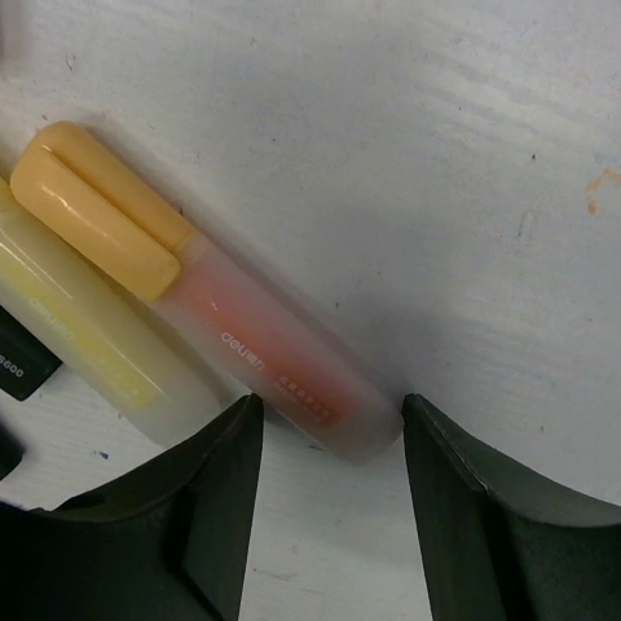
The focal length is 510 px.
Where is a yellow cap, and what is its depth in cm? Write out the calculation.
Location: (69, 180)
Edges: (29, 145), (177, 276)
Size in the image = √((177 - 29)² + (276 - 145)²) = 198 px
Actual size ≈ 4.4 cm
Distance from the camera = focal length · actual size / size in the image = 510 · 4.4 / 198 = 11.3 cm
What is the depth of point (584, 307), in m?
0.137
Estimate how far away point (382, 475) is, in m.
0.163
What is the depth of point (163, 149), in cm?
12.6
